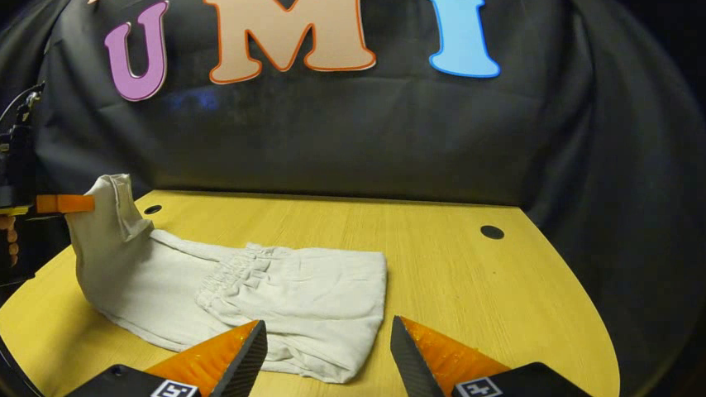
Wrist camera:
**What distance is there between the trousers located at (260, 295) and the gathered elastic waist located at (231, 275)? Give it in m. Round it. Digits only.**
0.06

**In terms of distance to the camera, which is greater: the surface at (322, 356) or the gathered elastic waist located at (231, 275)?**
gathered elastic waist located at (231, 275)

**Does the trousers located at (260, 295) lie farther from the camera than the surface at (367, 77)?**
No

**What's the depth to the surface at (356, 121)? Give it in m. Round it. Digits only.**
0.56

**The surface at (417, 160) vs the surface at (110, 262): is the first one nearer the camera?**
No

**How far apart, point to point, are the surface at (367, 77) and the surface at (522, 99)? Give it in m. Round it. Digits only.**
0.36

